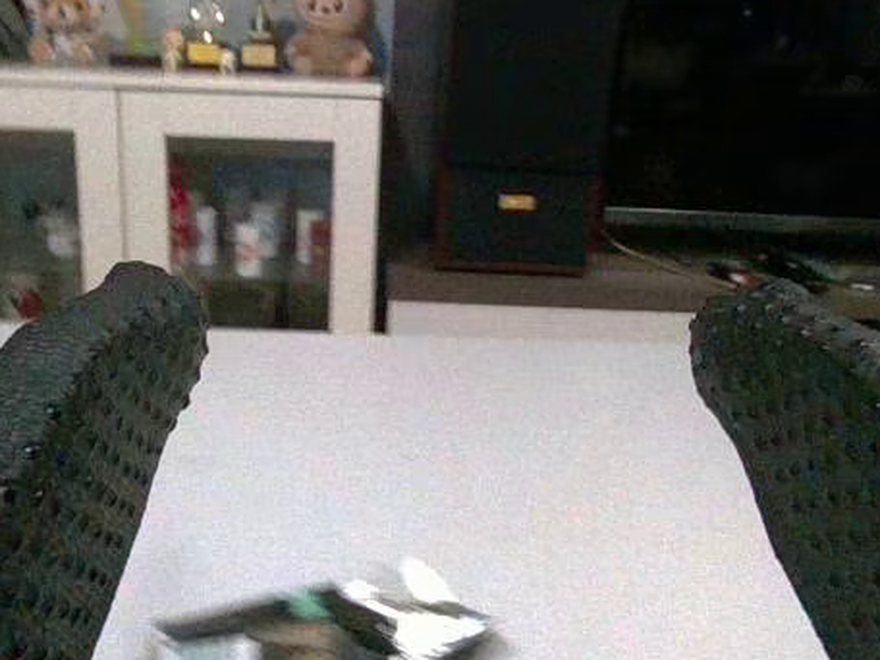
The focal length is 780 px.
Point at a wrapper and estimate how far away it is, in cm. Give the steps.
Position in the image: (323, 639)
Endpoints: (153, 635), (492, 630)
Apparent size = sqrt((492 - 153)^2 + (635 - 630)^2) = 339 px
Real size: about 13.6 cm
Distance = focal length * real size / apparent size = 780 * 13.6 / 339 = 31.3 cm
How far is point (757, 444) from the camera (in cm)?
9.2
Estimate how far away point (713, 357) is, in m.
0.102
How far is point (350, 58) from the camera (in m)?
1.235
